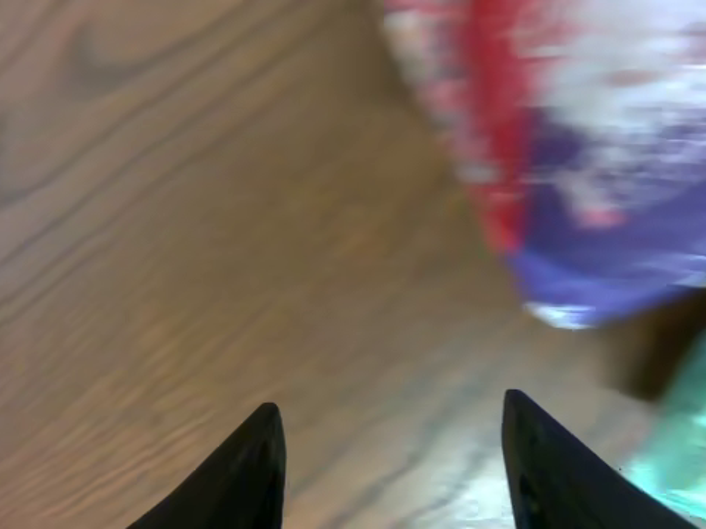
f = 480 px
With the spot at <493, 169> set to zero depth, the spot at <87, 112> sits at 11 centimetres.
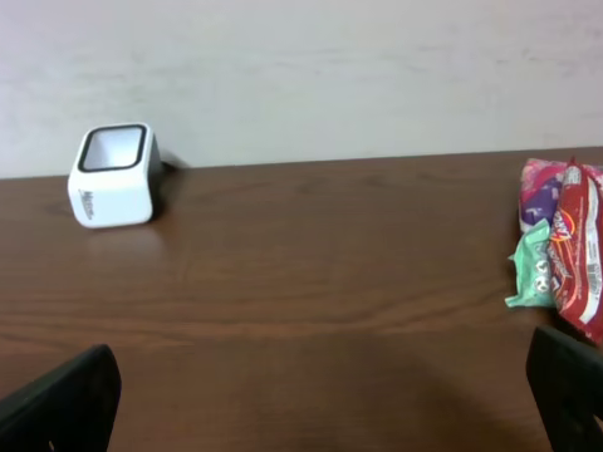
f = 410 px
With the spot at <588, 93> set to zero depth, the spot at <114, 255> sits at -11 centimetres.
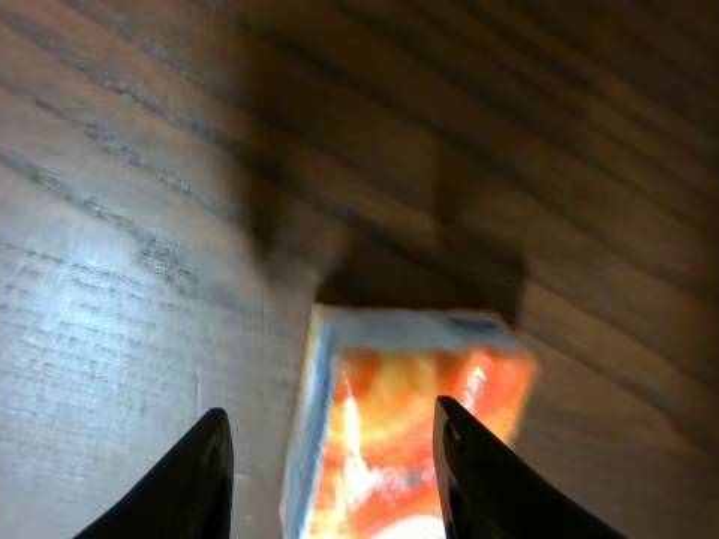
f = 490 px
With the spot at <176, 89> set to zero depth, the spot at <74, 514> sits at 4 centimetres.
